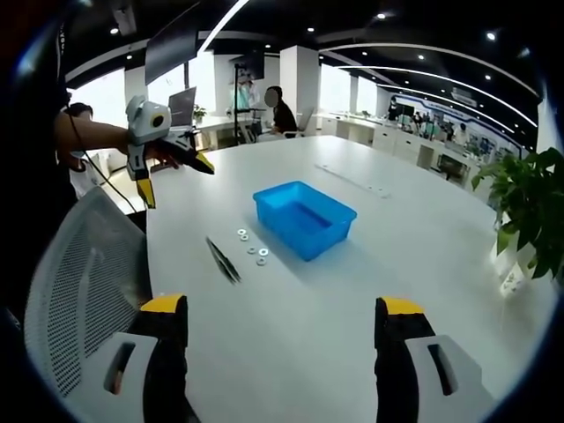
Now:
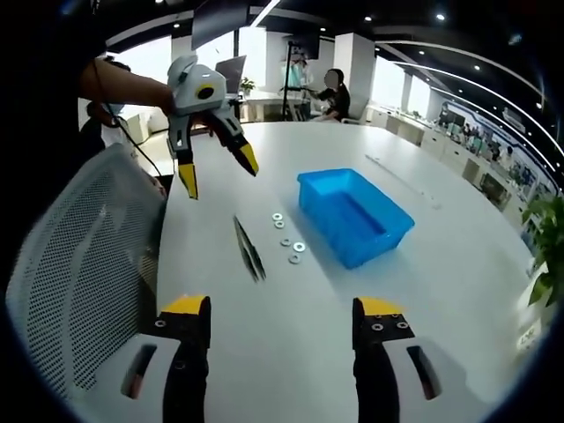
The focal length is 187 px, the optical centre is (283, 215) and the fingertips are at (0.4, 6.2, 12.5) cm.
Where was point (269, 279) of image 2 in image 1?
[244, 281]
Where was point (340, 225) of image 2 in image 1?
[294, 228]
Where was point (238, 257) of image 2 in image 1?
[215, 269]
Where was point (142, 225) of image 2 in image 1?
[129, 258]
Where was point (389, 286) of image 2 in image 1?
[346, 269]
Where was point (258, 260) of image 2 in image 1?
[232, 268]
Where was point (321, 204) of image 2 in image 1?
[276, 216]
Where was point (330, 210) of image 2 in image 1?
[284, 218]
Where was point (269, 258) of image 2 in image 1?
[241, 265]
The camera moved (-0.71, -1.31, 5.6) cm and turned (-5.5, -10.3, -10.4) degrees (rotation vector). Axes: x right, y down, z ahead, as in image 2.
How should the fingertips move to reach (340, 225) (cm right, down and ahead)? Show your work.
In image 1: (294, 228)
Lens distortion: too large to triangulate
Depth ≈ 22.0 cm
Right of the camera ≈ 7.0 cm
Down from the camera ≈ 1.2 cm
Offset = (right, down, depth) − fingertips = (7.0, 1.2, 22.0) − (0.4, 6.2, 12.5) = (6.6, -5.0, 9.5) cm
Between the fingers? no
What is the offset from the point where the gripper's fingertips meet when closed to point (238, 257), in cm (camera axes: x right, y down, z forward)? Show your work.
In image 1: (215, 269)
Lens distortion: too large to triangulate
Depth ≈ 23.0 cm
Right of the camera ≈ -5.8 cm
Down from the camera ≈ 5.4 cm
Offset = (right, down, depth) − fingertips = (-5.8, 5.4, 23.0) − (0.4, 6.2, 12.5) = (-6.2, -0.8, 10.5) cm
Between the fingers? no
